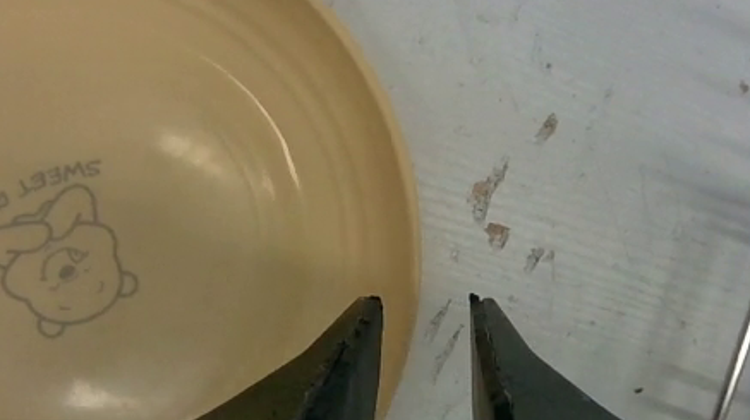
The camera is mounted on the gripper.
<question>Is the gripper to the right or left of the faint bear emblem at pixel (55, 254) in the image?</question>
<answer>Right.</answer>
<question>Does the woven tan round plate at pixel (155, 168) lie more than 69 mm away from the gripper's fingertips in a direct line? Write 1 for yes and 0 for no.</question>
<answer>1</answer>
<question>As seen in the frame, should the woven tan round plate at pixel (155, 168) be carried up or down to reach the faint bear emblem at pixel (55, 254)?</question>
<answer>Down.</answer>
